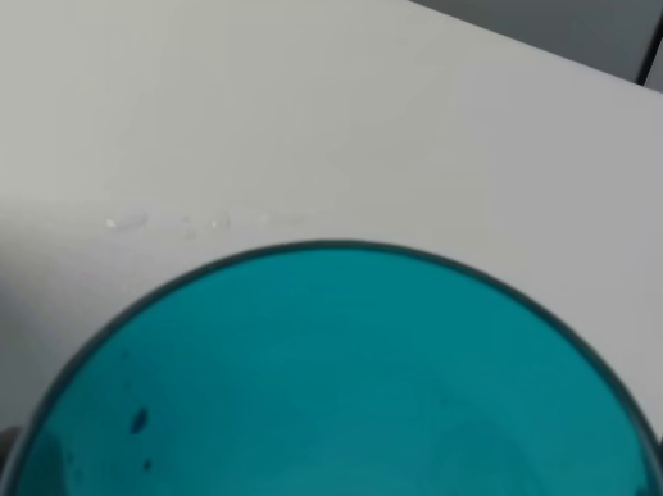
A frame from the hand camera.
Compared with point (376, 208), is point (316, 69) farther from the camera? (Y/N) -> Y
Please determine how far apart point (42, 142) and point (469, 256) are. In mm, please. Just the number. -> 144
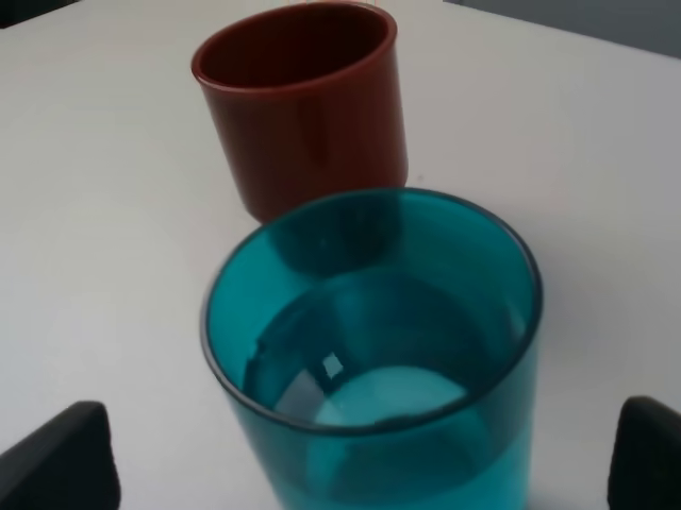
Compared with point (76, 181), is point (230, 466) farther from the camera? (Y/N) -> N
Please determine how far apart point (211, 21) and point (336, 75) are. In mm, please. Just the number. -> 323
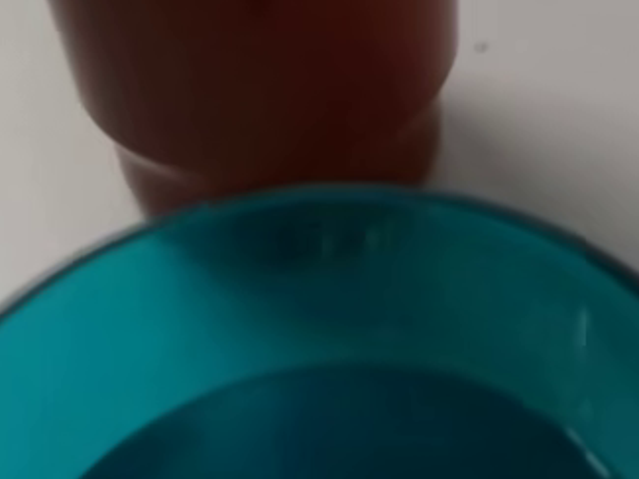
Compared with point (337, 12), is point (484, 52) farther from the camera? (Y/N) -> Y
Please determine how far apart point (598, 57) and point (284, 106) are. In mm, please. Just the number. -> 93
